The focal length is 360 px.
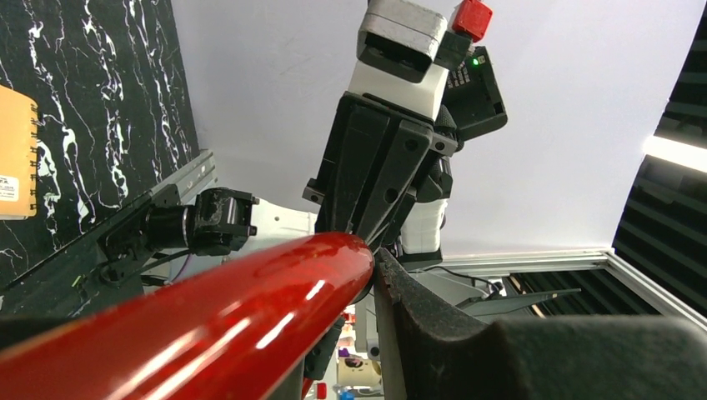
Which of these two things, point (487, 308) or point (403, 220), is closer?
point (403, 220)

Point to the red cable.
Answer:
(192, 325)

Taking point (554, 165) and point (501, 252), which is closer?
point (554, 165)

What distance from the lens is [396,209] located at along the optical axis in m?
0.252

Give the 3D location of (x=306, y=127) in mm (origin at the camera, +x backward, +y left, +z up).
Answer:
(-742, 83, 155)

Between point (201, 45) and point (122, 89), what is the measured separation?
25.3 cm

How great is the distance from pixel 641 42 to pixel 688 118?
1878mm

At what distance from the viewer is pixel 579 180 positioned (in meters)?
0.794

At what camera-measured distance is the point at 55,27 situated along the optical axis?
1.176 feet

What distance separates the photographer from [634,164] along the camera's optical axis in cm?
77.7

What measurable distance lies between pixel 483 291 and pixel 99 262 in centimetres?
64.1

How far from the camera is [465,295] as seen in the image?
2.420 feet

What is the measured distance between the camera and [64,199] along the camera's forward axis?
0.361m

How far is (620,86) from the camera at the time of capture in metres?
0.702

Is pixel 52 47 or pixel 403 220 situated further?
pixel 52 47

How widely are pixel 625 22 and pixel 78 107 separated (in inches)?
34.48

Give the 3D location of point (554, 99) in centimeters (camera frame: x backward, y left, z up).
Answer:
(-71.5, -41.6, 20.8)

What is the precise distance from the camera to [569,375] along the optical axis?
0.098ft
